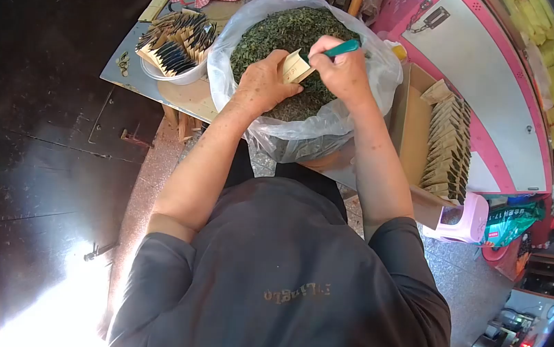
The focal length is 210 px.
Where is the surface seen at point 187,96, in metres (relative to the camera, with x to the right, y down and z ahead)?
(-0.195, -0.166, 0.409)

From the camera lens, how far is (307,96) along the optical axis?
0.394 meters

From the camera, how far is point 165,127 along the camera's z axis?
0.901m

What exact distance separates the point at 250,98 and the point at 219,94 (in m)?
0.090

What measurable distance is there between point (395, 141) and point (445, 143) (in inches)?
7.68

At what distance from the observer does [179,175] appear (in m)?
0.251

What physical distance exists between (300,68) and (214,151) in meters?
0.182

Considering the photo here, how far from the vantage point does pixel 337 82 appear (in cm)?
24.7

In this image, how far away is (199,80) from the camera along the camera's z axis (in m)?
0.410

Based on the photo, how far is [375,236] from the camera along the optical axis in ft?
0.928

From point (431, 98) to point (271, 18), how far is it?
1.664 feet

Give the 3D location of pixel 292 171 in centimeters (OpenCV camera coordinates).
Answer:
(4.1, -0.5, 55.8)

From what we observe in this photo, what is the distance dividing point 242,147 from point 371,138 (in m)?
0.351

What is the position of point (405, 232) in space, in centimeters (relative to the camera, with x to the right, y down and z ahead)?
(18.3, 8.5, 25.1)

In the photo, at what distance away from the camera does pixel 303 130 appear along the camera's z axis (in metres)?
0.320

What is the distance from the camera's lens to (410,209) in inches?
10.81

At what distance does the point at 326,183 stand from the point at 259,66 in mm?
344

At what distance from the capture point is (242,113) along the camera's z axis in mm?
272
